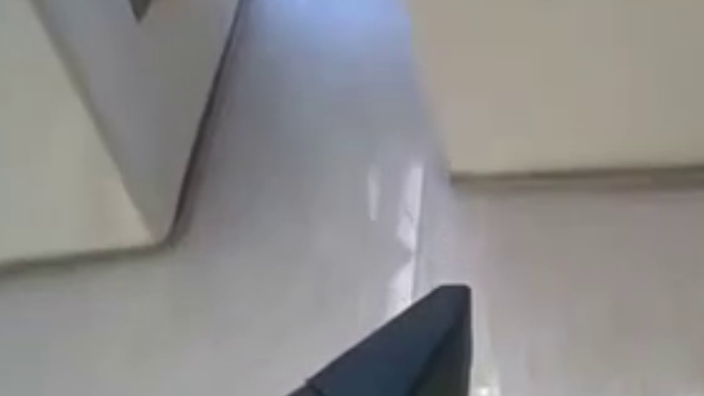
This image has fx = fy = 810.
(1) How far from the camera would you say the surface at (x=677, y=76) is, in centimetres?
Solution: 31.6
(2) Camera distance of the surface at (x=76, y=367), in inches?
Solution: 15.3
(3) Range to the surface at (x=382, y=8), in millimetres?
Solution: 571
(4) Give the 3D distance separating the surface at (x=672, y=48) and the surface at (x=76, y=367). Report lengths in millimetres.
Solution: 293
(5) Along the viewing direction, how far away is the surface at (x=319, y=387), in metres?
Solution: 0.077
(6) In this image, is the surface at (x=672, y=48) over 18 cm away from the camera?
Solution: yes
